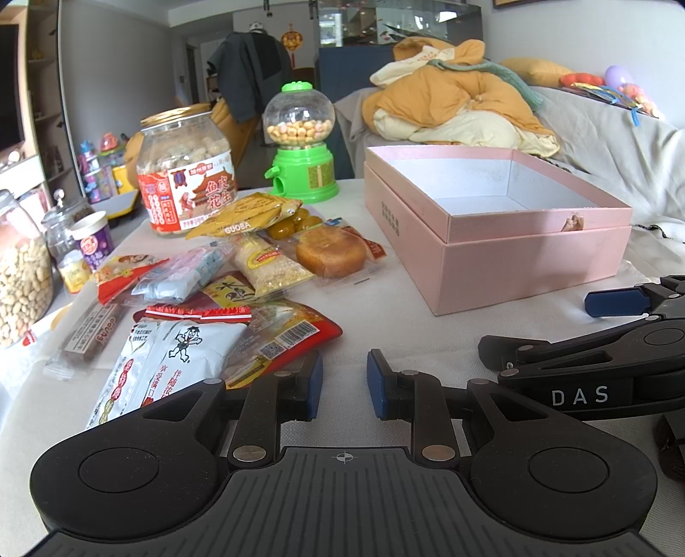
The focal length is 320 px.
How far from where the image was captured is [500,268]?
186 millimetres

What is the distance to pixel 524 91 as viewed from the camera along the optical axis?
2.915ft

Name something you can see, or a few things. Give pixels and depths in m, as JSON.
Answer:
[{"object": "yellow GUOBA packet", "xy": [248, 214], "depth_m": 0.245}, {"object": "green gumball machine", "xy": [300, 142], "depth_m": 0.348}, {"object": "red packet", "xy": [278, 334], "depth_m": 0.175}, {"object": "purple cup", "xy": [92, 244], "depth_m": 0.430}, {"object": "red label", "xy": [184, 172], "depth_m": 0.292}]

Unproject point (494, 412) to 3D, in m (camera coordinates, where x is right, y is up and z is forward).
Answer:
(0.039, -0.034, 0.072)

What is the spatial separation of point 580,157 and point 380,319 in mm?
1065

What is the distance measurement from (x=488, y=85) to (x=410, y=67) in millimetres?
340

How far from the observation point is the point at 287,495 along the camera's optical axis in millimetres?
48

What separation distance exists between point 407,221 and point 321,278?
75 mm

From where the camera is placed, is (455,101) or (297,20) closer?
(455,101)

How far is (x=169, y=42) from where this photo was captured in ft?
11.048

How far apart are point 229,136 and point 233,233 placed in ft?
4.693

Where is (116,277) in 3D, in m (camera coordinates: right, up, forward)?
(-0.194, 0.004, 0.223)

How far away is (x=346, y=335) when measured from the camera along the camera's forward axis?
188 millimetres

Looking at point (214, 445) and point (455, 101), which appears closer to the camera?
point (214, 445)

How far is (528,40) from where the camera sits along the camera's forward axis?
3.433ft

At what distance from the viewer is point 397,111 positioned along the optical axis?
103.1 cm

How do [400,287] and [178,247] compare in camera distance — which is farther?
[178,247]

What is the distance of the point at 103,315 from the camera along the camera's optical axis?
0.208 meters
